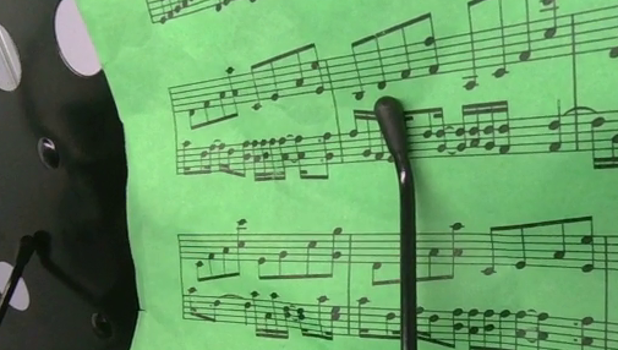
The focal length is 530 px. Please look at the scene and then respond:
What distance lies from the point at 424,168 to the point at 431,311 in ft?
0.10

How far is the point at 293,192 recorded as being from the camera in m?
0.12

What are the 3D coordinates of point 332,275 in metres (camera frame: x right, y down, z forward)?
(0.005, 0.022, 0.114)

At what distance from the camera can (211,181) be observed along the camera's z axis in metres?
0.13

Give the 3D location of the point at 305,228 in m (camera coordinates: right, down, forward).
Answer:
(-0.001, 0.012, 0.117)

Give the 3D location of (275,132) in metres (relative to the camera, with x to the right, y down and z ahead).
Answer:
(-0.007, -0.009, 0.117)

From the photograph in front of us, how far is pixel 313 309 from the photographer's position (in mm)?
117

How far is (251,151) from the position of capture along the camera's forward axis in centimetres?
12.0

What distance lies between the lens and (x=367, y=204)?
0.362 feet

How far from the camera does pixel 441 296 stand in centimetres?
10.3

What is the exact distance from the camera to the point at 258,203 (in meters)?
0.12

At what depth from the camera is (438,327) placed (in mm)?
103

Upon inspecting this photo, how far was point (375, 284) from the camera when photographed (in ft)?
0.37
